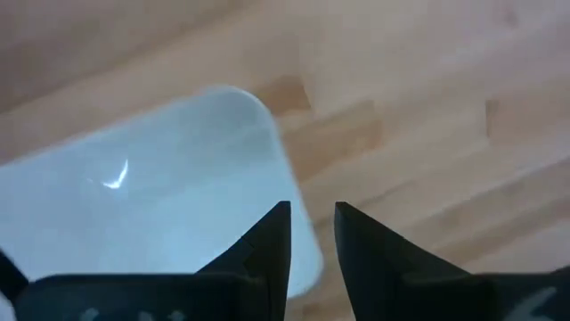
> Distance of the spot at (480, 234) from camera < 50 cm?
yep
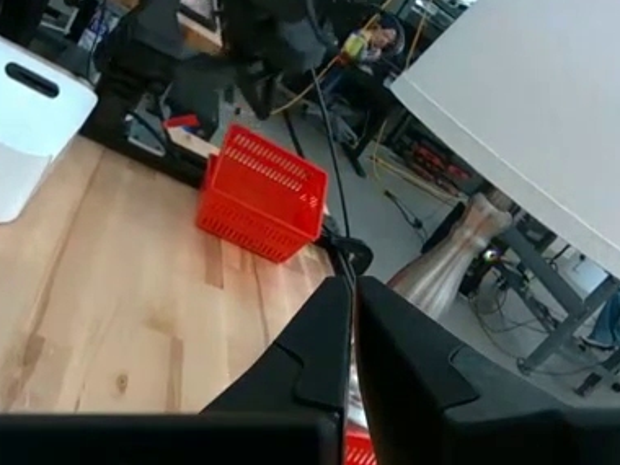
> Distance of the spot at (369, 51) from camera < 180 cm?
nope
